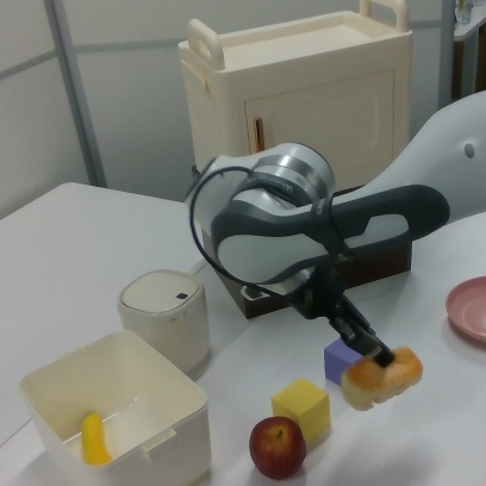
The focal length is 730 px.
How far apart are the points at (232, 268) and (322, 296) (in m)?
0.176
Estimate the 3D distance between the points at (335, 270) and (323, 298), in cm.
4.3
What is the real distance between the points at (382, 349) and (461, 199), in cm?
34.2
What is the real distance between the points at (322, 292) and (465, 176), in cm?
29.2
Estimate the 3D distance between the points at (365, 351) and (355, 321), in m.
0.042
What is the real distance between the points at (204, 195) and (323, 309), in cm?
20.7
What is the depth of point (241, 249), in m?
0.742
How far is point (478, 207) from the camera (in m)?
0.681
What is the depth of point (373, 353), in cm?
95.9
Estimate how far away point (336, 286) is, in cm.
91.0
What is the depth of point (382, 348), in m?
0.966
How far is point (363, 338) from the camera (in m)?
0.903
